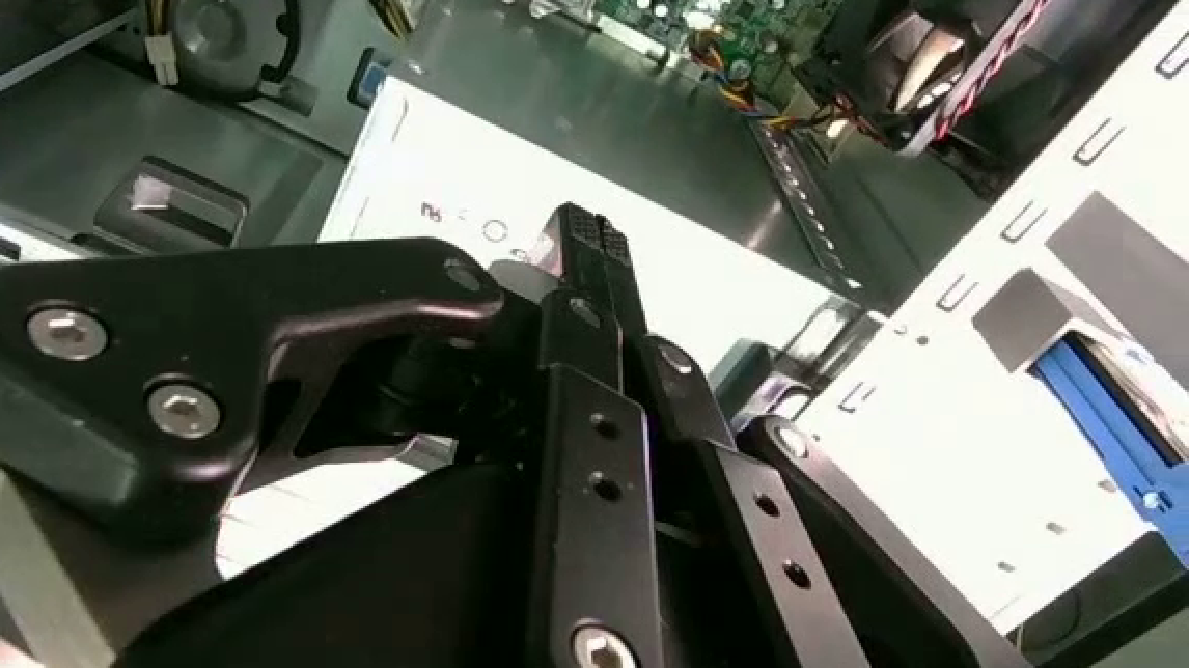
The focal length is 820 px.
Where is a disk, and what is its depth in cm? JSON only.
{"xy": [1107, 415], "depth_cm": 32.6}
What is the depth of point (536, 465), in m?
0.09
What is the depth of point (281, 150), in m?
0.35
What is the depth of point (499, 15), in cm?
27.7
